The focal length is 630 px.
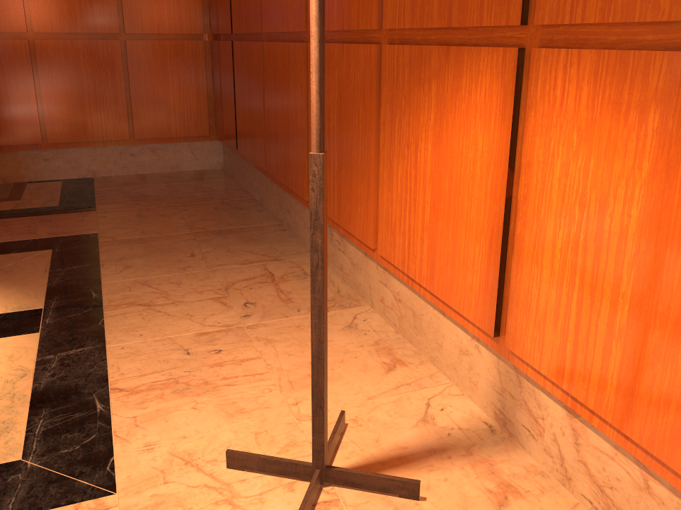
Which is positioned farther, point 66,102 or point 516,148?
point 66,102

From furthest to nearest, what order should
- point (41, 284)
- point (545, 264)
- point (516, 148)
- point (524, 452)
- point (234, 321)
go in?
point (41, 284)
point (234, 321)
point (524, 452)
point (516, 148)
point (545, 264)

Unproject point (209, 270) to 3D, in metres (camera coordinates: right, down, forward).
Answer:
(-0.63, 0.07, 3.00)

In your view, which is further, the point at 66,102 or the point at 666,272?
the point at 66,102

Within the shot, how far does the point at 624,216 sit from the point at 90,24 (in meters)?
4.44

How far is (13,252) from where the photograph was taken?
128 inches

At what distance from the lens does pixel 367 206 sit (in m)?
2.40

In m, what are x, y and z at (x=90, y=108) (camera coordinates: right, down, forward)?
(-1.91, -1.12, 4.77)

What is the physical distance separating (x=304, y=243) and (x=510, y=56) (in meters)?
2.04

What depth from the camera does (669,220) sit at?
3.69ft

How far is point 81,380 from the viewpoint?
2.05 metres

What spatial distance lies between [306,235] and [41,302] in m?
1.32

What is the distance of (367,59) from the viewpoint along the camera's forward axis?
2237 millimetres

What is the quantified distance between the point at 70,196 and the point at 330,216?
8.00ft

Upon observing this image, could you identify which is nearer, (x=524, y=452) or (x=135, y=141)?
(x=524, y=452)

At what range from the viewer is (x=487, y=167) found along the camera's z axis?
1628 mm

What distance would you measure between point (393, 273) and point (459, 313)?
1.58 feet

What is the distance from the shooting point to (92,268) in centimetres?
302

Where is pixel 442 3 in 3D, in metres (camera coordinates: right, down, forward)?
(0.29, -0.70, 1.73)

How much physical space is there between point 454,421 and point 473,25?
3.63ft

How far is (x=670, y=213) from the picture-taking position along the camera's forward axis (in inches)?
44.1

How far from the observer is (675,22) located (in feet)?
3.55

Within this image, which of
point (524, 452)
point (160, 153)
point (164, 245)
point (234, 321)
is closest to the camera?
point (524, 452)
